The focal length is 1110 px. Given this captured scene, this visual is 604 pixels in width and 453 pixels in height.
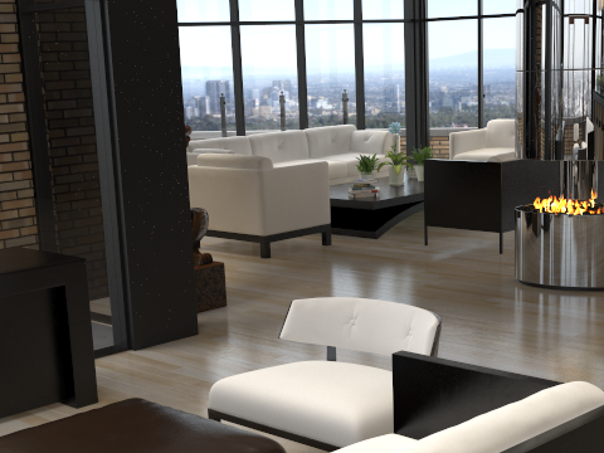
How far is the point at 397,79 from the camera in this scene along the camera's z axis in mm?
14192

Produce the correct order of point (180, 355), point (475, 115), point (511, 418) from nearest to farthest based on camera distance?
point (511, 418)
point (180, 355)
point (475, 115)

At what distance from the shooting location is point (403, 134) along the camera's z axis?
47.1ft

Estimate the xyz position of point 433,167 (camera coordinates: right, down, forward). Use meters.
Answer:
(1.12, -0.49, 9.55)

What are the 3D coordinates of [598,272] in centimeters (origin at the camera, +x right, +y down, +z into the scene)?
(201, 31, 756)

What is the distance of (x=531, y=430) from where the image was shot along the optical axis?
260 cm

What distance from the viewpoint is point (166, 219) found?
662 centimetres

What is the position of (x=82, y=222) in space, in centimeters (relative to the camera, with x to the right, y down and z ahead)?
(-125, -2, 632)

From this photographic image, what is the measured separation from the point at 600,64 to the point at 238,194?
339 cm

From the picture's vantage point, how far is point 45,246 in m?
6.16

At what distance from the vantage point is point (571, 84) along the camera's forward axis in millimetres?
7431

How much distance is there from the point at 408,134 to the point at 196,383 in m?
9.07

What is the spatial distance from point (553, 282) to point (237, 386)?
13.1 feet

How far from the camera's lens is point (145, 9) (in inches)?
252

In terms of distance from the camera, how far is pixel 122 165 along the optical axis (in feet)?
20.9

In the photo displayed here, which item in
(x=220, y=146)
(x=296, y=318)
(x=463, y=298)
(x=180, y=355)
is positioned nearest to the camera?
(x=296, y=318)

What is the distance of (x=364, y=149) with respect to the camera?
12.9 metres

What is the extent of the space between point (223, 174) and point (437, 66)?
5515mm

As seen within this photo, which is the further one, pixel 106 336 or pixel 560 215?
pixel 560 215

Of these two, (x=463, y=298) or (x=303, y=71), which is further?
(x=303, y=71)

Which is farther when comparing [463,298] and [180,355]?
[463,298]

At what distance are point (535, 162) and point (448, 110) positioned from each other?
507 cm

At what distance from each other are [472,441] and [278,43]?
10569mm
